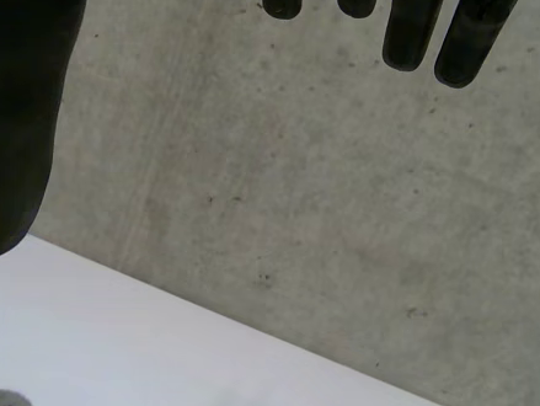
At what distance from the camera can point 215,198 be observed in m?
0.686

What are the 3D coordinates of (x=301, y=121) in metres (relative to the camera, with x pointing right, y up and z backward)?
(0.043, 0.111, -0.654)

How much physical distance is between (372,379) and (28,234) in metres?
0.549

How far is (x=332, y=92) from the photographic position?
0.643m

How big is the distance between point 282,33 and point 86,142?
323 millimetres

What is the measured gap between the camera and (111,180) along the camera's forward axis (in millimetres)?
707

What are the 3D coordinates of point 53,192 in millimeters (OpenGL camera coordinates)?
(-327, 16, -724)

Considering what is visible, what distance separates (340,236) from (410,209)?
10.0 cm

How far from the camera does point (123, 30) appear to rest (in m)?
0.675

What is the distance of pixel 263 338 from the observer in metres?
0.680

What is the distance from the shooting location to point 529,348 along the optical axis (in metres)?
0.648

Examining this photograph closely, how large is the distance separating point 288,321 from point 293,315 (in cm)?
1.2

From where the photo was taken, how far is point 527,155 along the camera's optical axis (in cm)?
61.7

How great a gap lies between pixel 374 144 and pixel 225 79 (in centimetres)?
22.1

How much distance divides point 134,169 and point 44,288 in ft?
0.662

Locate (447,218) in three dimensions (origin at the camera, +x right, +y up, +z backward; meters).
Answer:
(0.233, -0.020, -0.642)

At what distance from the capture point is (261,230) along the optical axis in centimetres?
68.2

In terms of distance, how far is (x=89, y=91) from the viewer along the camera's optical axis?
0.694 meters
